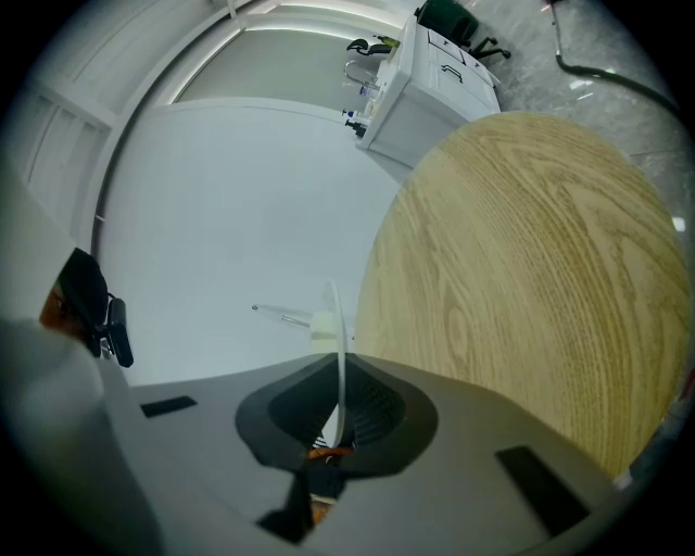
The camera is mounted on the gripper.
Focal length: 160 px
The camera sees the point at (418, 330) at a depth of 19.8cm.
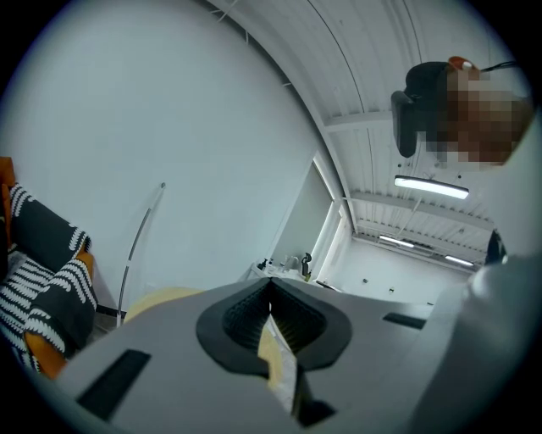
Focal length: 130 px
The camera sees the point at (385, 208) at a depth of 249.8cm.
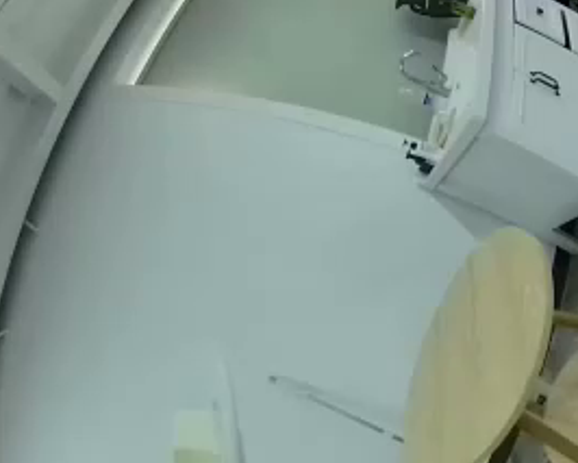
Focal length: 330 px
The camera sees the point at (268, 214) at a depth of 142.5cm.
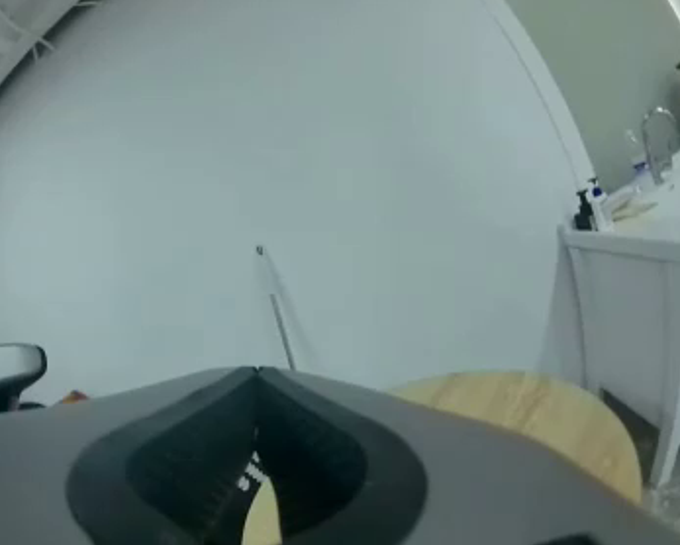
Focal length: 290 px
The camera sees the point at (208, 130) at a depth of 90.4cm.
